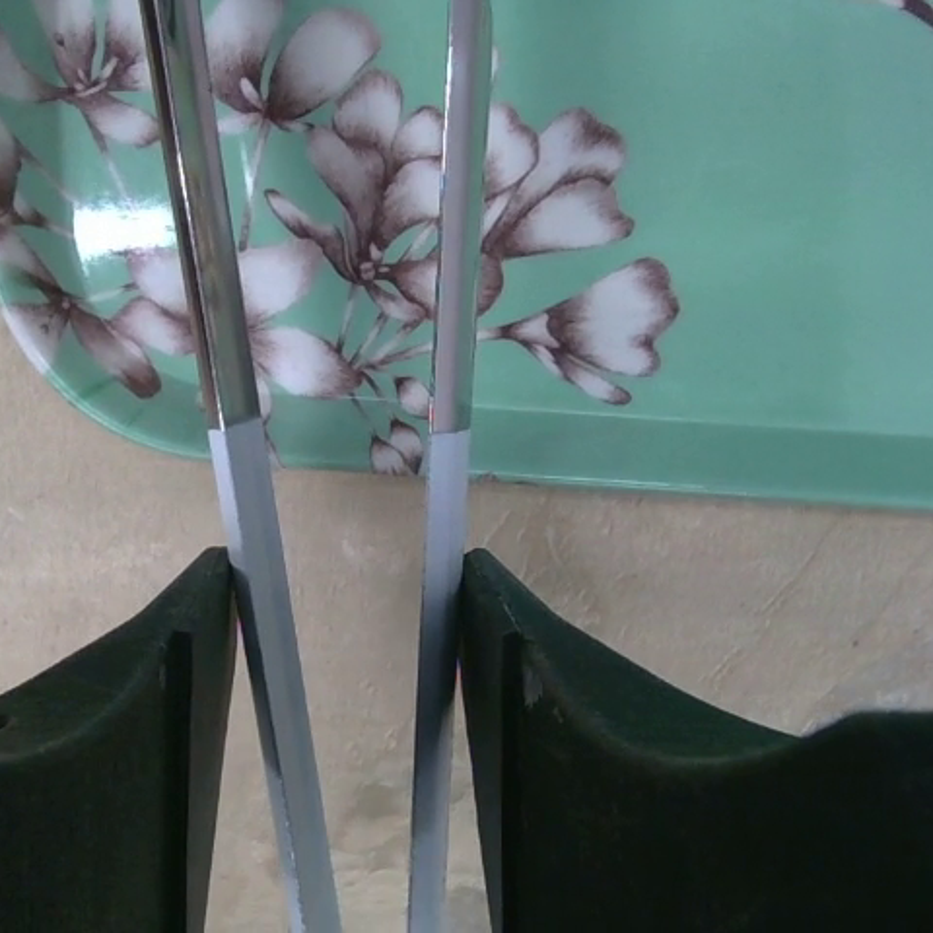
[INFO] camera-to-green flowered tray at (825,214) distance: 16.3 centimetres
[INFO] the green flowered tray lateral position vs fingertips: right by 9.3 centimetres
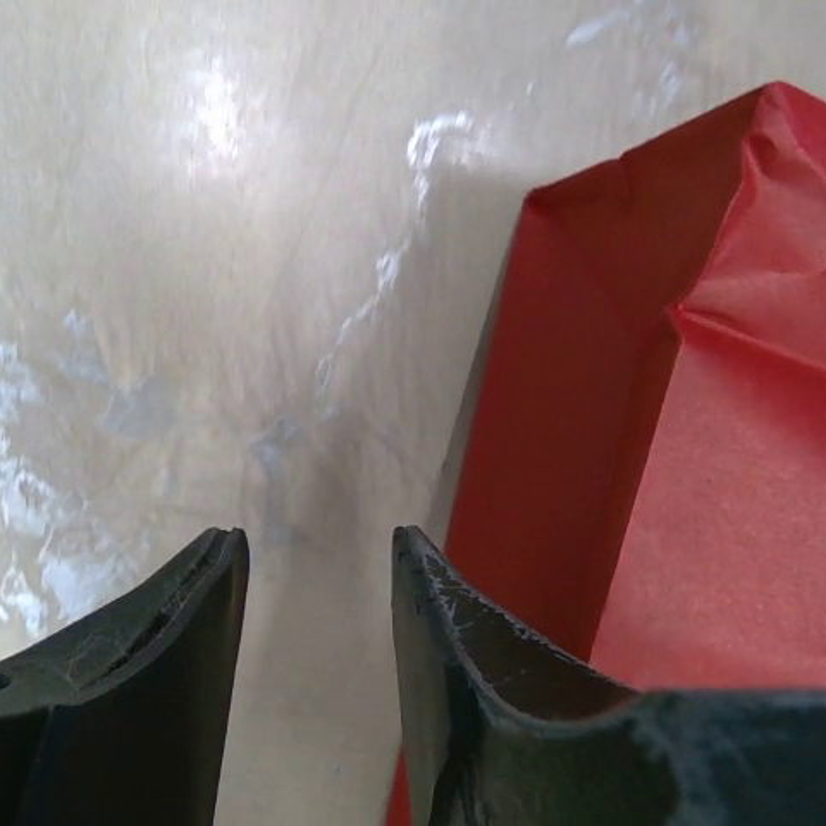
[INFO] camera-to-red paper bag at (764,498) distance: 14.0 centimetres
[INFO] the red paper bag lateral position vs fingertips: right by 8.6 centimetres
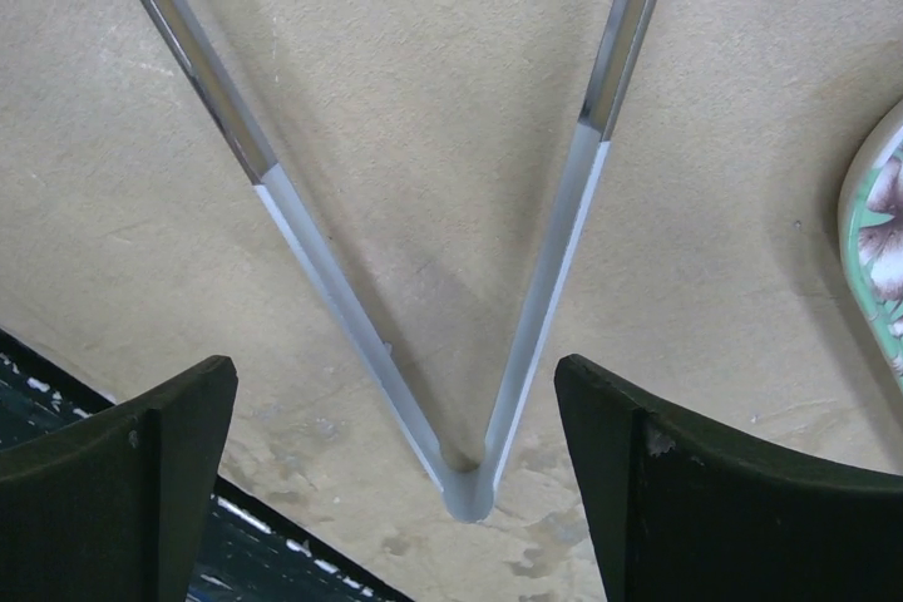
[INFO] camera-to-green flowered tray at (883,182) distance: 15.7 centimetres
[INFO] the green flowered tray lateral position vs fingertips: right by 14.4 centimetres
